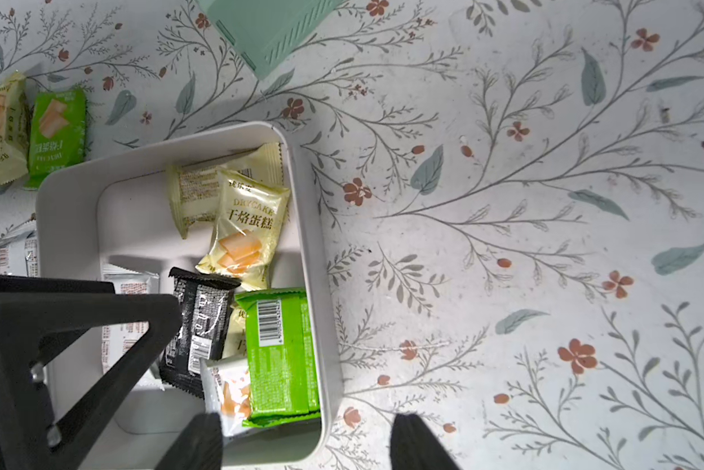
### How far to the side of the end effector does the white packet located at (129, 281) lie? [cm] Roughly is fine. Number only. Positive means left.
14

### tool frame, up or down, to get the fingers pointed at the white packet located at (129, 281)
down

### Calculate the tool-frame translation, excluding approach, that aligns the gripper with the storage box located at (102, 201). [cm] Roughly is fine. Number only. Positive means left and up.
[18, -4]

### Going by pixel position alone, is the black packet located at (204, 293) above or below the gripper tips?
above

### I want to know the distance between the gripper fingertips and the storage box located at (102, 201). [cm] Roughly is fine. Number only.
29

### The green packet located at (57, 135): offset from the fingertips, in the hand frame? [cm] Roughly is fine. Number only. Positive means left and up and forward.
[21, 0, 25]

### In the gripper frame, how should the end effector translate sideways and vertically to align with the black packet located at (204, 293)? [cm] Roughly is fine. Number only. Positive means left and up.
[8, -8]

